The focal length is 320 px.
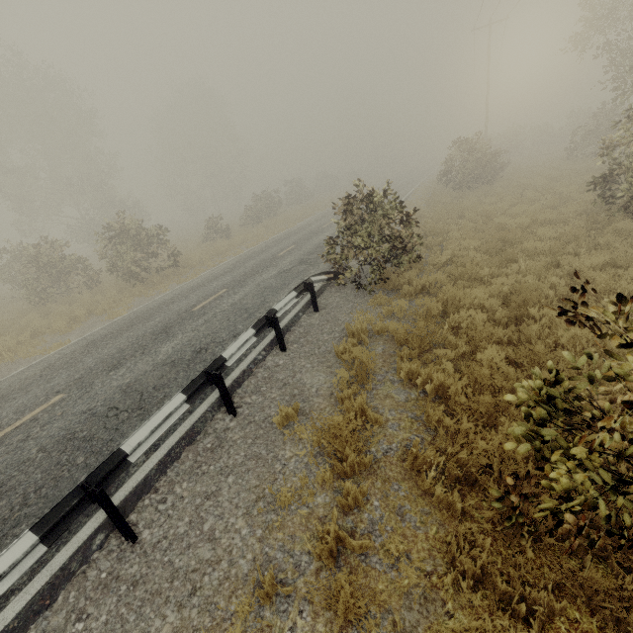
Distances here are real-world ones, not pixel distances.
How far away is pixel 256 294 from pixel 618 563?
9.22m

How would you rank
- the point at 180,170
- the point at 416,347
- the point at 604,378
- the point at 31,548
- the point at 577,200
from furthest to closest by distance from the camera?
1. the point at 180,170
2. the point at 577,200
3. the point at 416,347
4. the point at 31,548
5. the point at 604,378

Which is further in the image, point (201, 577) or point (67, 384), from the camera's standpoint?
point (67, 384)

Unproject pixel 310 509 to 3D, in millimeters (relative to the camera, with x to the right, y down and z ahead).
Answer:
(-72, 2163, 3541)

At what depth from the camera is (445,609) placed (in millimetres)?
2635

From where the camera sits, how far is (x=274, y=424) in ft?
16.1

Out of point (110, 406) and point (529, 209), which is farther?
point (529, 209)

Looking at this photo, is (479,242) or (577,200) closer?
(479,242)

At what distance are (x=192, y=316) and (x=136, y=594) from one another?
282 inches

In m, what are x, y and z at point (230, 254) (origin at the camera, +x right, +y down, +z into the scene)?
(-5.18, -3.74, 19.16)

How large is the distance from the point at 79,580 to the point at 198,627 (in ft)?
5.14

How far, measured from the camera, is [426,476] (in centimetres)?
369

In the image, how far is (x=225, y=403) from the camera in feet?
17.1

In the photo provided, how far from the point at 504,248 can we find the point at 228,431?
9.47 meters

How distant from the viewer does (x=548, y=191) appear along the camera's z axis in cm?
1434

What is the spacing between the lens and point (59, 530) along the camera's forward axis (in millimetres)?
3207

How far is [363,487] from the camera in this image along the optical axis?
345 cm

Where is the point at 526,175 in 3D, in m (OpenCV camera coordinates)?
(14.30, -9.59, 21.53)

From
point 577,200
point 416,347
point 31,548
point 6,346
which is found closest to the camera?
point 31,548

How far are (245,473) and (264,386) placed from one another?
1881 mm

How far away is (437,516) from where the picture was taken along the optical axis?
127 inches

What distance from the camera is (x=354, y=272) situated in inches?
386
